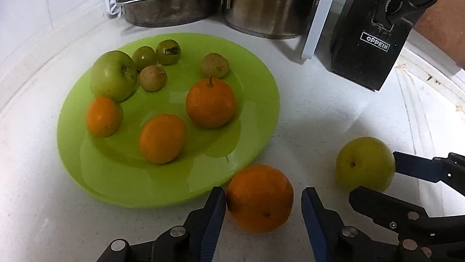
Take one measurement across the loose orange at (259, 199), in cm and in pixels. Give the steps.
Physical size ≈ 4.2 cm
Edges: (259, 164), (259, 233)
Size in the image = 233 - 164 = 69 px
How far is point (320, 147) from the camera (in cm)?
19.1
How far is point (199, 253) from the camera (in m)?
0.067
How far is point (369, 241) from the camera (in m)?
0.068
